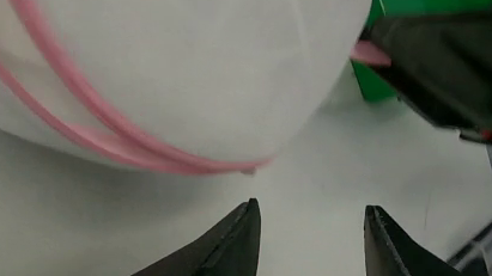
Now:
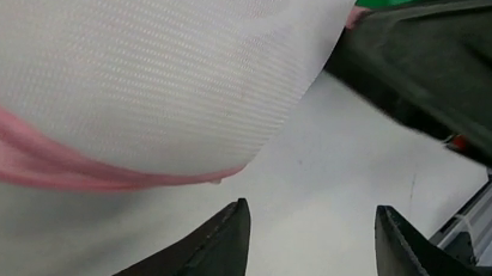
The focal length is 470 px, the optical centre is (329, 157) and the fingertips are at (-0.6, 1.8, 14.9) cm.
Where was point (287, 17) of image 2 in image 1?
[299, 50]
